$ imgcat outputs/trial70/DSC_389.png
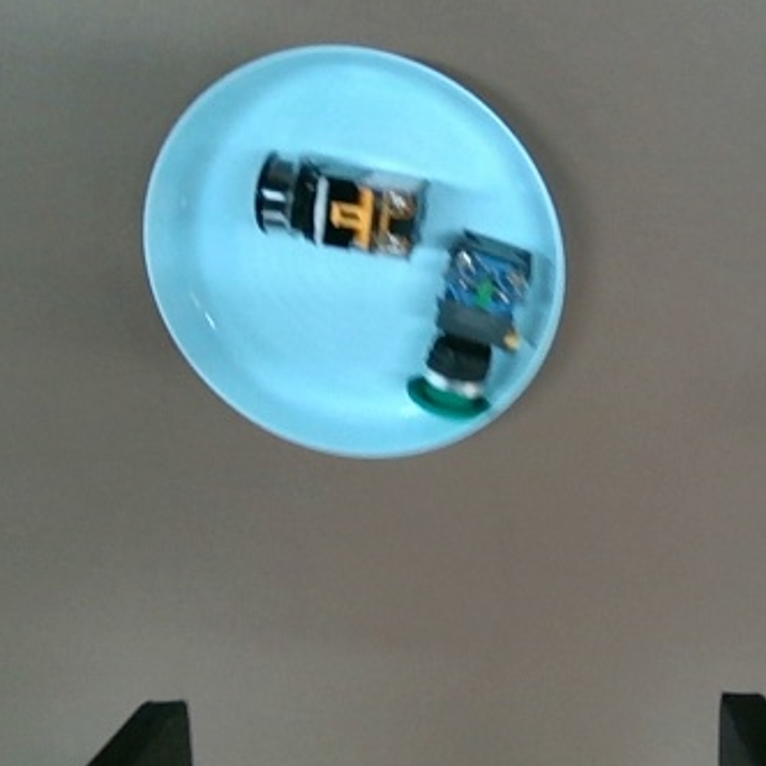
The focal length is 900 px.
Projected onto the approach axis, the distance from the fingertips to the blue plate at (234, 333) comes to 27 cm.
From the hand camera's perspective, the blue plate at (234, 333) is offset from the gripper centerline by 6 cm up.
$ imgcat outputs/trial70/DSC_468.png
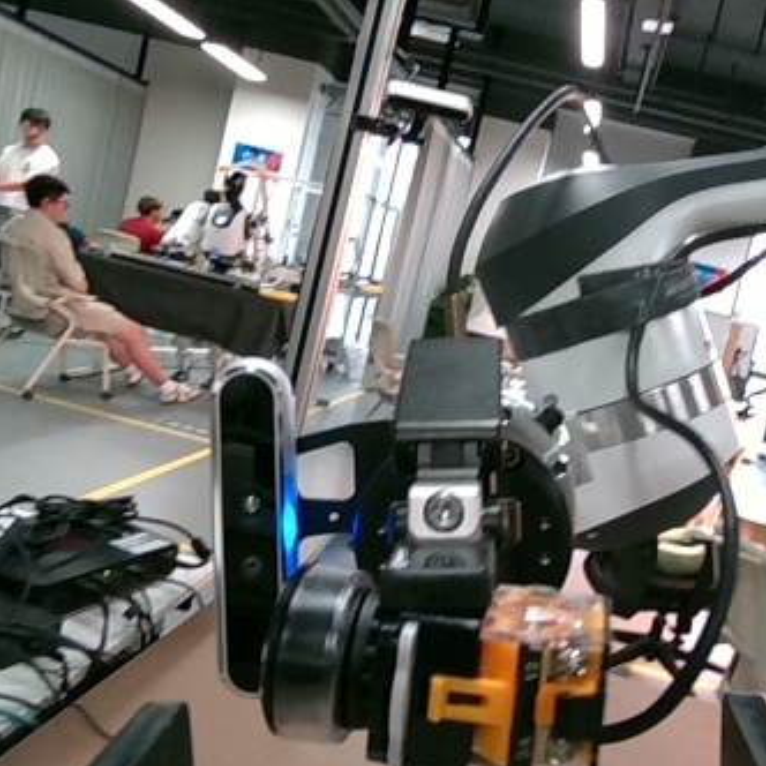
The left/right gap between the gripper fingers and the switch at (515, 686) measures 1 cm to the right.
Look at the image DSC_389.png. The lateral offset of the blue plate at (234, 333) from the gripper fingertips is 12 cm to the left.
